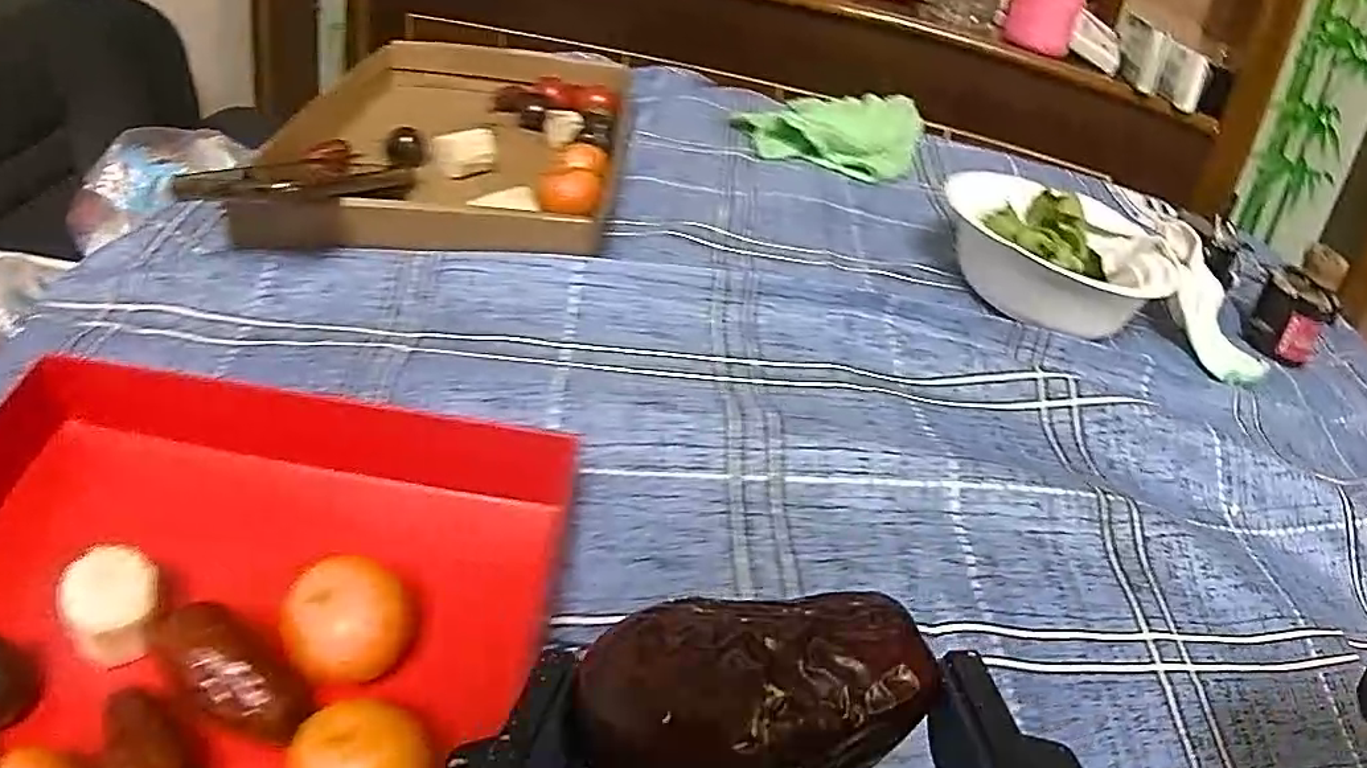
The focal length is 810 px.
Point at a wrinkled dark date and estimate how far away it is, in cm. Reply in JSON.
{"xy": [751, 721], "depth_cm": 9.7}
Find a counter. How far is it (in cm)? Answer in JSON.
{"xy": [1029, 520], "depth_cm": 31.6}
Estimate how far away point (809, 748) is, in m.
0.098
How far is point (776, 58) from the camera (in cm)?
84.5
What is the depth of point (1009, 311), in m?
0.443
